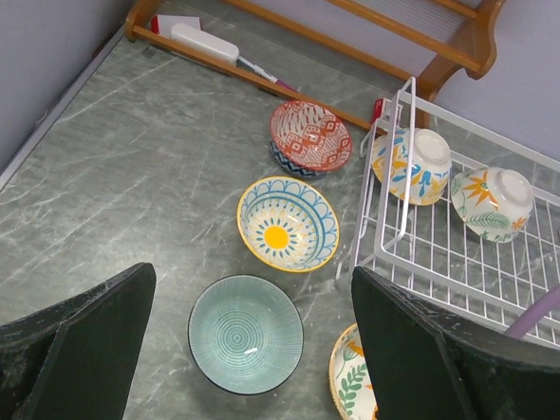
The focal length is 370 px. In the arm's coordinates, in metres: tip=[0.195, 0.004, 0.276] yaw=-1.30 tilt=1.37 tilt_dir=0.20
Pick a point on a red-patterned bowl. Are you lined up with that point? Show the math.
Red-patterned bowl: pixel (309, 135)
Where the gripper would land if it went straight down: (178, 365)
Gap right in the image ≈ 0.152 m
Gap up in the image ≈ 0.324 m
Image right, in the arm's axes = (cos(yaw), sin(yaw)) = (cos(-1.30), sin(-1.30)) = (0.267, -0.964)
Image up, in the arm's axes = (-sin(yaw), cos(yaw)) = (0.964, 0.267)
Move = gap right × image right + gap up × image up = 0.152 × (0.267, -0.964) + 0.324 × (0.964, 0.267) = (0.353, -0.060) m
Target = tip + move = (0.195, 0.004) + (0.353, -0.060) = (0.548, -0.056) m
Length of the move = √(0.353² + (-0.060)²) = 0.358 m
Lined up (within 0.02 m)? 0.358 ≥ 0.02, so no
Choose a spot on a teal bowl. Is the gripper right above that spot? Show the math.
Teal bowl: pixel (244, 322)
Where the gripper would land if it went straight down: (178, 365)
Gap right in the image ≈ 0.062 m
Gap up in the image ≈ 0.045 m
Image right, in the arm's axes = (cos(yaw), sin(yaw)) = (cos(-1.30), sin(-1.30)) = (0.267, -0.964)
Image up, in the arm's axes = (-sin(yaw), cos(yaw)) = (0.964, 0.267)
Move = gap right × image right + gap up × image up = 0.062 × (0.267, -0.964) + 0.045 × (0.964, 0.267) = (0.060, -0.048) m
Target = tip + move = (0.195, 0.004) + (0.060, -0.048) = (0.255, -0.044) m
Length of the move = √(0.060² + (-0.048)²) = 0.077 m
Lined up (within 0.02 m)? 0.077 ≥ 0.02, so no
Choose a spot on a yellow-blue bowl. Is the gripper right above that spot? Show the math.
Yellow-blue bowl: pixel (287, 221)
Where the gripper would land if it went straight down: (178, 365)
Gap right in the image ≈ 0.116 m
Gap up in the image ≈ 0.178 m
Image right, in the arm's axes = (cos(yaw), sin(yaw)) = (cos(-1.30), sin(-1.30)) = (0.267, -0.964)
Image up, in the arm's axes = (-sin(yaw), cos(yaw)) = (0.964, 0.267)
Move = gap right × image right + gap up × image up = 0.116 × (0.267, -0.964) + 0.178 × (0.964, 0.267) = (0.203, -0.064) m
Target = tip + move = (0.195, 0.004) + (0.203, -0.064) = (0.398, -0.060) m
Length of the move = √(0.203² + (-0.064)²) = 0.213 m
Lined up (within 0.02 m)? 0.213 ≥ 0.02, so no
